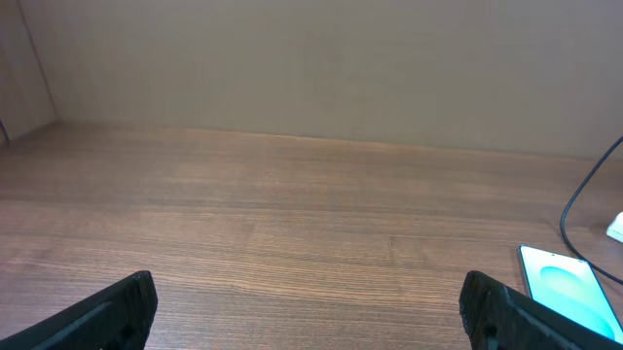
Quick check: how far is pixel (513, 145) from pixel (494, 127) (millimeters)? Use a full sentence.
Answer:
Measured in 3D, the distance from pixel (513, 145) to pixel (494, 127) is 59 mm.
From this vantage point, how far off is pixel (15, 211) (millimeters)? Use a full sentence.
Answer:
The depth of pixel (15, 211) is 386 mm.
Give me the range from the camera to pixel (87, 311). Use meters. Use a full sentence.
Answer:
From the lens, pixel (87, 311) is about 0.067 m away.
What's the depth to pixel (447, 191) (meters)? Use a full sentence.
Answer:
Pixel (447, 191) is at a depth of 0.483 m.
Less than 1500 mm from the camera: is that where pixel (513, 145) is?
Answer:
Yes.
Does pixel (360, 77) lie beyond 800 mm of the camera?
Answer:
No.
